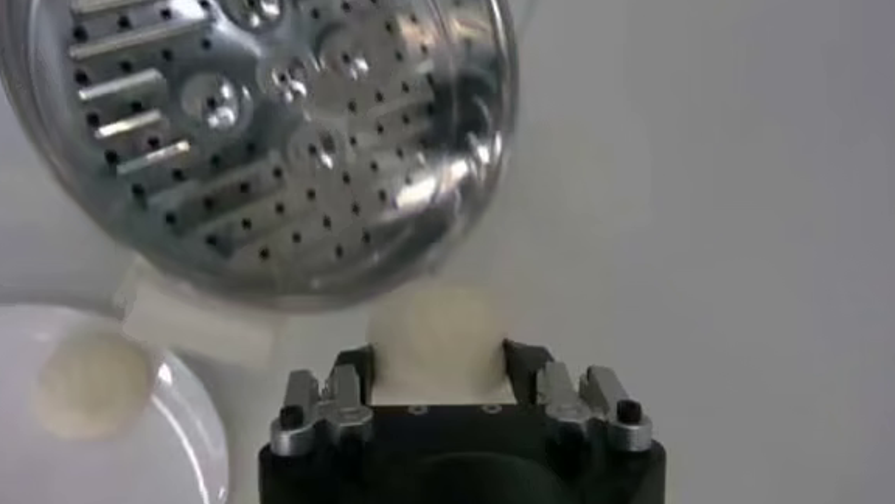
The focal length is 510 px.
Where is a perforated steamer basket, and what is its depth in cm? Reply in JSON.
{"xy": [254, 101], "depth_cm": 33.9}
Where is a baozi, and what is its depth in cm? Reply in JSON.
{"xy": [440, 344], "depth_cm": 23.4}
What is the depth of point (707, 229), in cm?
64.3
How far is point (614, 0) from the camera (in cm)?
55.2
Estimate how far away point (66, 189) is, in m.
0.282
